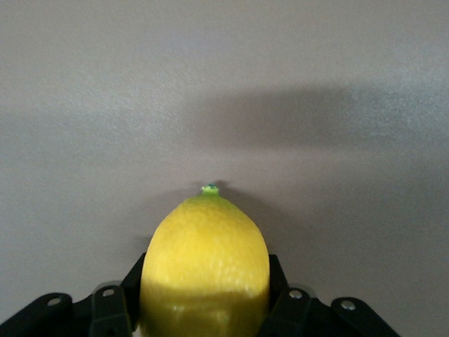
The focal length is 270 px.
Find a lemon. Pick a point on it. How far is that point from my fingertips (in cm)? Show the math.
Where the fingertips would meet: at (209, 274), depth ≈ 16.4 cm
Lemon: at (205, 284), depth ≈ 10.1 cm
Ahead = object depth - fingertip depth = 10.1 - 16.4 = -6.3 cm
Right of the fingertips ≈ 0.2 cm
Down from the fingertips ≈ -2.0 cm
Distance = √(ahead² + right² + down²) = √((-6.3)² + 0.2² + (-2.0)²) = 6.6 cm
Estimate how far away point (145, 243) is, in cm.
16.5
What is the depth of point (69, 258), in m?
0.170
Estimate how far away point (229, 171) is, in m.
0.154
